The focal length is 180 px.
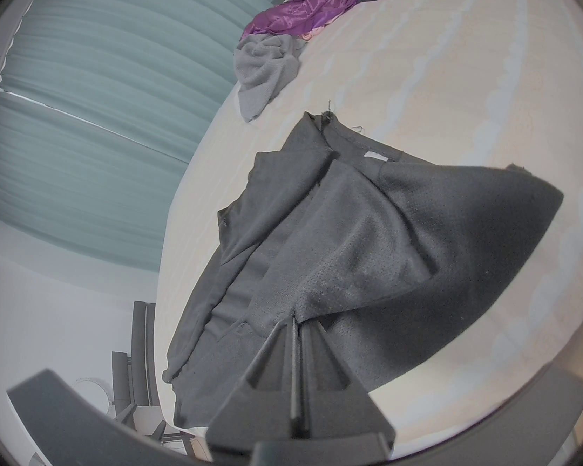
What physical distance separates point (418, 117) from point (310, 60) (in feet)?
0.913

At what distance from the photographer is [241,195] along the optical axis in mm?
254

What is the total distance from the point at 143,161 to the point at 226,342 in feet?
5.906

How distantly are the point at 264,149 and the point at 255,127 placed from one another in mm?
109

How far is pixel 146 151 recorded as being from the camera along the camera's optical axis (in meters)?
1.223

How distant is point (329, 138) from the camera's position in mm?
162

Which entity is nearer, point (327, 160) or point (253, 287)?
point (327, 160)

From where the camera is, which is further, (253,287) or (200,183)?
(200,183)

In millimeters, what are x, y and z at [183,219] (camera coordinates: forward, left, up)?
(649, 424, 52)

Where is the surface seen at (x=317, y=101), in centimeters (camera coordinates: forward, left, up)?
(19.6, -3.3, 16.6)

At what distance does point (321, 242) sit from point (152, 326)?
245.0cm

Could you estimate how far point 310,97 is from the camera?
21.1 cm

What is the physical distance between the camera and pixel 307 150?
0.558 ft

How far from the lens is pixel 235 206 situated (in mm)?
255

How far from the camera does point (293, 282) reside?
12.6 centimetres

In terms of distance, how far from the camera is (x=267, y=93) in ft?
0.960

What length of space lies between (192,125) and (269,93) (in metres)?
1.375

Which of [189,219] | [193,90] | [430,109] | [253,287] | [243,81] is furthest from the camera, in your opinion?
[193,90]

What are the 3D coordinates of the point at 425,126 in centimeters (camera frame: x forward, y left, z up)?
(9.8, -9.5, 7.5)

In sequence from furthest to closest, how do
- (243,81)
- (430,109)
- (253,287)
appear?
(243,81) > (253,287) > (430,109)

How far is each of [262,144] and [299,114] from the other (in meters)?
0.081

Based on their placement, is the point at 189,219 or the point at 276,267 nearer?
the point at 276,267

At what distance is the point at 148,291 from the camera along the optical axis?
1.960 metres
